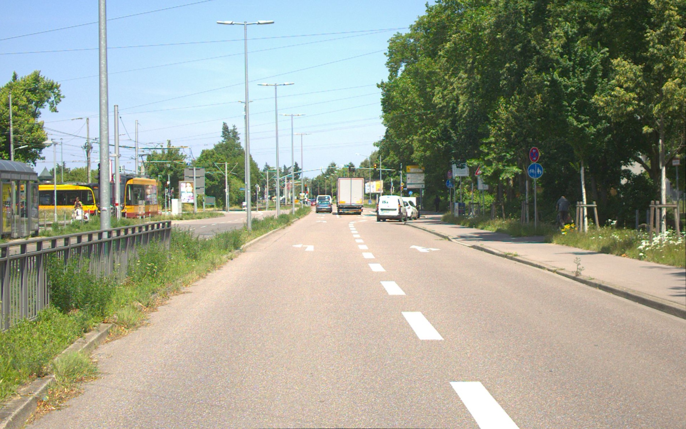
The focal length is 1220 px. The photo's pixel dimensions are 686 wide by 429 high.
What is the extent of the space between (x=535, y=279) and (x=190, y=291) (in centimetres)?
685

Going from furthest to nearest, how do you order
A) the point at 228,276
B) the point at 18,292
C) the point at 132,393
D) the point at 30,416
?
the point at 228,276 > the point at 18,292 > the point at 132,393 > the point at 30,416

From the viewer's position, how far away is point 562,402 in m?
9.32

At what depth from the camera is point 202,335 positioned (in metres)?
13.4

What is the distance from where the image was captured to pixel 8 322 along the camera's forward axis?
11.2 m

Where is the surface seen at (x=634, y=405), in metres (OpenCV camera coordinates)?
(2.20, 1.45, 9.16)

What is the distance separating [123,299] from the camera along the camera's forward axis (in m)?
15.5

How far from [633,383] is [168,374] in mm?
3926

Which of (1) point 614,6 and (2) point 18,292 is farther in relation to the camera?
(1) point 614,6

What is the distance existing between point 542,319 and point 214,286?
6.83 m

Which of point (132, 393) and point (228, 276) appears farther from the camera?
point (228, 276)

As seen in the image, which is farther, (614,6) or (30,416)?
(614,6)

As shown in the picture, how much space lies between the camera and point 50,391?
8994mm

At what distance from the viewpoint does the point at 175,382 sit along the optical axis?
33.0 ft

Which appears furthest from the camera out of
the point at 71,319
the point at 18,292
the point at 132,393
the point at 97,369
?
the point at 71,319

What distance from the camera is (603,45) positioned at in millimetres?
45447

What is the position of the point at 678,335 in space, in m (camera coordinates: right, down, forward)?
(3.81, 1.41, 13.78)

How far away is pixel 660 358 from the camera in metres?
11.9

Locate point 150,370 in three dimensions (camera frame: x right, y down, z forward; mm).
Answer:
(-1659, 1385, 10661)

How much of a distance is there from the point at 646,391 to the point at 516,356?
222cm

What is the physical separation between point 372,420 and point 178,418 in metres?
1.34

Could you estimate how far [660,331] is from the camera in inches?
565

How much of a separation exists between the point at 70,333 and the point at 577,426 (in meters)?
5.30
